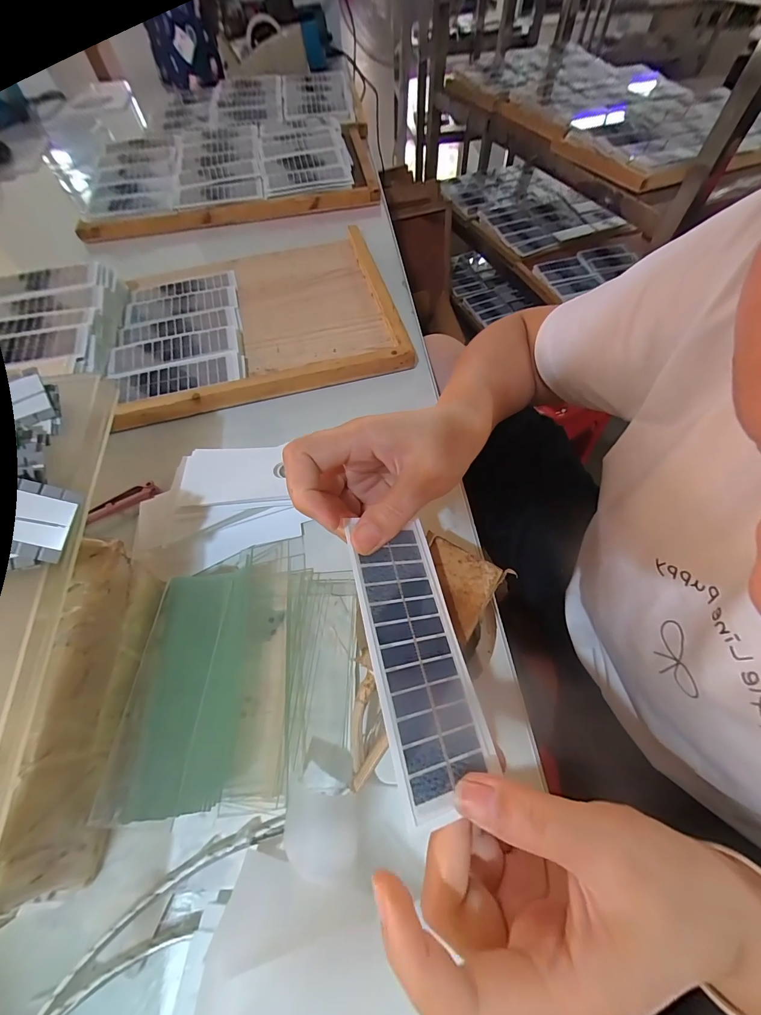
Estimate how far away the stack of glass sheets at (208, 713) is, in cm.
24.5
